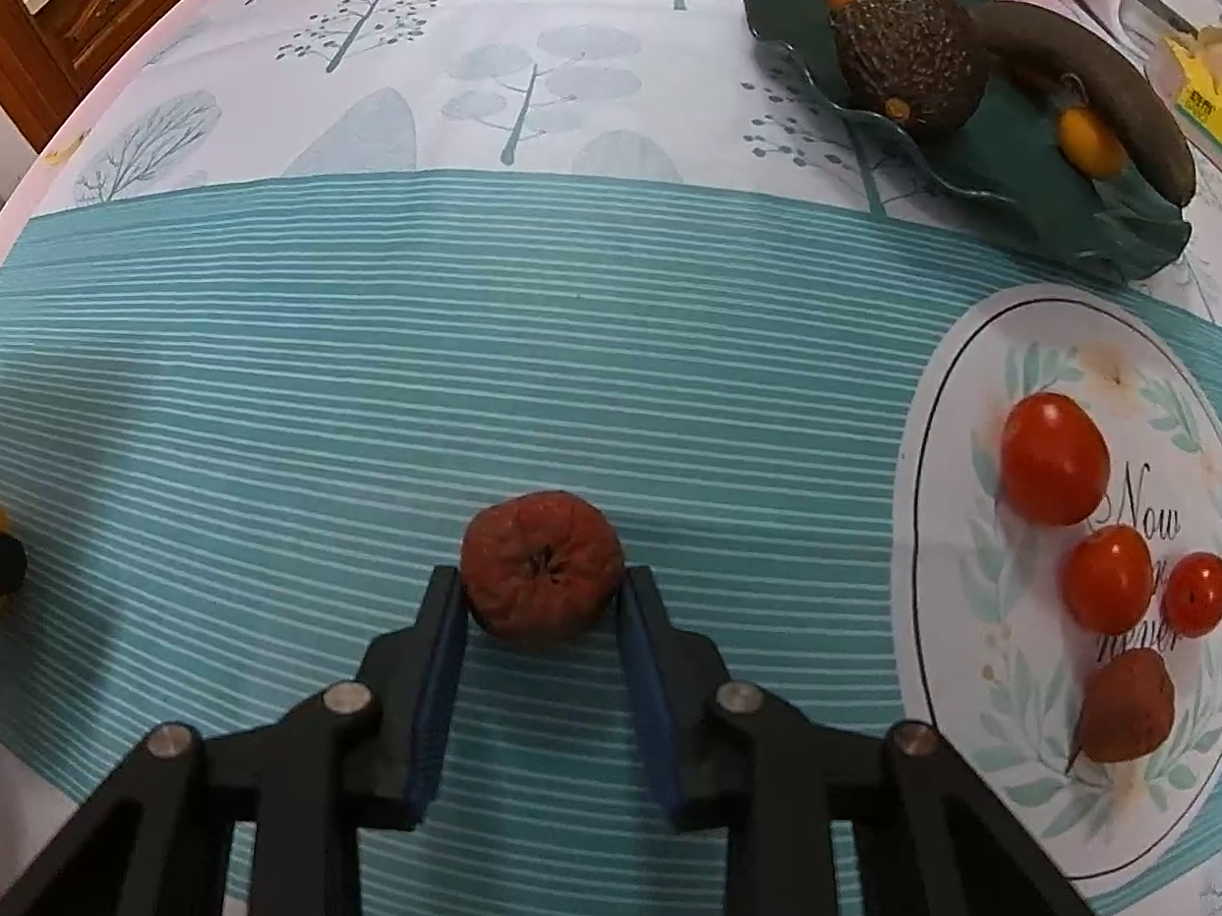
(1) Let me know whether the brown fruit at (540, 559) exceeds 70 mm in width.
Solution: No
(2) What's nearer the camera in this picture, the brown fruit at (540, 559) or the dark green leaf-shaped dish at (1005, 160)?
Solution: brown fruit
(3) Roughly how far is the brown fruit at (540, 559) from the avocado at (911, 58) in the actual scene, in millimeters?
Solution: 191
